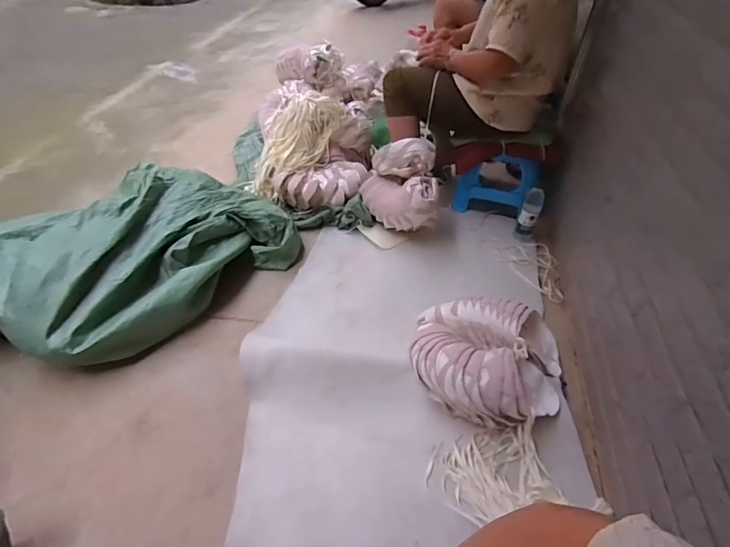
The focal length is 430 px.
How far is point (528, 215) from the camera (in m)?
1.42
